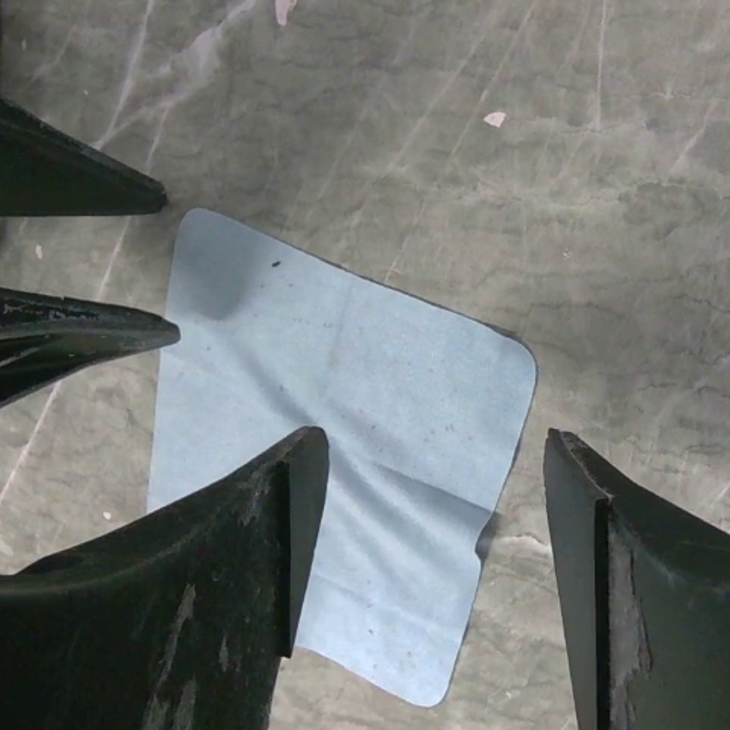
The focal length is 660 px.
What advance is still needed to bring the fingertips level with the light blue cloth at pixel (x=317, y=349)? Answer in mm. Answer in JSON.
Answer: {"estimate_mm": 59}
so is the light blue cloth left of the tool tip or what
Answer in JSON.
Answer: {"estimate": true}
